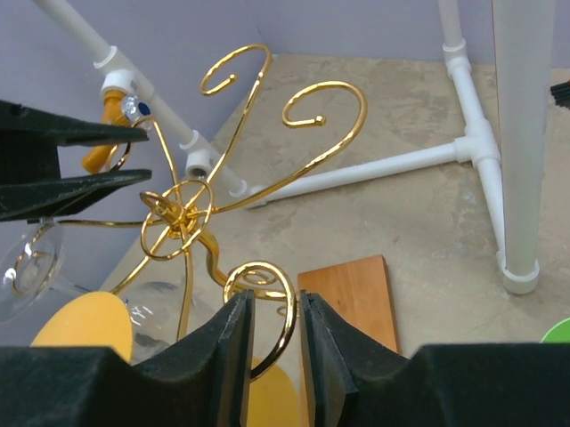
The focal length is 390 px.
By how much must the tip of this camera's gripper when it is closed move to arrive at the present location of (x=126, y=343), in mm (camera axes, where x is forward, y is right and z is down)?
(19, -66, 29)

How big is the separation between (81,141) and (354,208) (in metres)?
0.392

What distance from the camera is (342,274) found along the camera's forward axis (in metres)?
0.502

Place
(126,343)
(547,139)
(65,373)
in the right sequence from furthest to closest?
(547,139) → (126,343) → (65,373)

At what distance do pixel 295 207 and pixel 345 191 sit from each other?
0.084 metres

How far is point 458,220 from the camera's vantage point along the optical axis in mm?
493

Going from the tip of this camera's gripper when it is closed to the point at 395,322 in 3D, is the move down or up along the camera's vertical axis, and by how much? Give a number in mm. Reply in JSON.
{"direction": "down", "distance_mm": 100}

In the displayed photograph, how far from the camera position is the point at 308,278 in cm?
52.0

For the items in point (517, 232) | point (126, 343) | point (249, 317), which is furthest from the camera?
point (517, 232)

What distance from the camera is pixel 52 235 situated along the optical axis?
0.244 m

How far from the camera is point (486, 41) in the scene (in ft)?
1.889

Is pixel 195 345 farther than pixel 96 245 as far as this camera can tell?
No

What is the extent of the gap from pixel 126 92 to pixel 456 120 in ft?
1.494

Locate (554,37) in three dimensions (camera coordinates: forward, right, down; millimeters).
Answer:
(517, 361, -235)

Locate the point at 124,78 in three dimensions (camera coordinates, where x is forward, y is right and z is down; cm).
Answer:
(43.0, -18.0, -15.1)

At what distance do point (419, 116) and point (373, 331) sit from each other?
0.351m

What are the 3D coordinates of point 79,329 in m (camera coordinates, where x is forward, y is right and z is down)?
(0.180, -0.097, 0.055)

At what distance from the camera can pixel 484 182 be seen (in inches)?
18.91

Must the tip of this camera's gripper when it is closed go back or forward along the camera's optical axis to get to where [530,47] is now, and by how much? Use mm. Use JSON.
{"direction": "forward", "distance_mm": 34}

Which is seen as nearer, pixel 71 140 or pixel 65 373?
pixel 65 373

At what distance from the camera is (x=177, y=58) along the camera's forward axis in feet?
2.464

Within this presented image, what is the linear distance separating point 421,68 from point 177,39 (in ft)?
1.492

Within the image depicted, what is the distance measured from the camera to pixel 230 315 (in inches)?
4.19

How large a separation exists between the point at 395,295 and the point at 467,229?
121mm

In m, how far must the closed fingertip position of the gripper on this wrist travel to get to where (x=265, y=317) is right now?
0.410

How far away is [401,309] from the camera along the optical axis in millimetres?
466

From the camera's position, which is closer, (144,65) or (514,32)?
(514,32)
